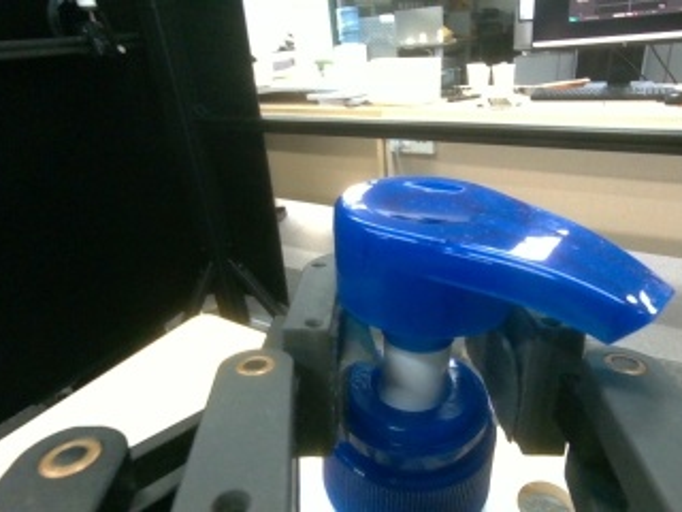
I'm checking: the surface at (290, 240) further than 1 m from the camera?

Yes

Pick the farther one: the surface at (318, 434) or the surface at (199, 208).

The surface at (199, 208)

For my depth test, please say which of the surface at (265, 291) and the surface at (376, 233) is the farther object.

The surface at (265, 291)

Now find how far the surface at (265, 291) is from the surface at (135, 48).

0.81 m

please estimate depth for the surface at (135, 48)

1.30 m

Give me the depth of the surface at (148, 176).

1.42 m

